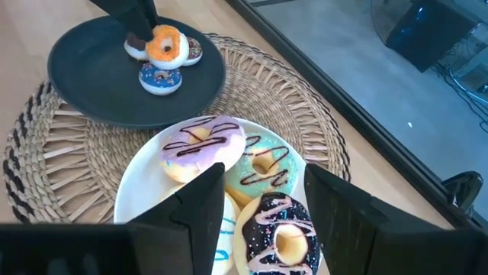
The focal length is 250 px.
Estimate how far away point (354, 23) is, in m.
2.54
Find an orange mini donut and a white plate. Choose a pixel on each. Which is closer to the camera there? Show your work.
Orange mini donut: at (168, 48), depth: about 29.1 cm
White plate: at (146, 183), depth: about 23.0 cm
Comparison: 23.0 < 29.1
Closer to the camera: white plate
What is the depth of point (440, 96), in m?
2.20
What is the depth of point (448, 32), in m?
2.07
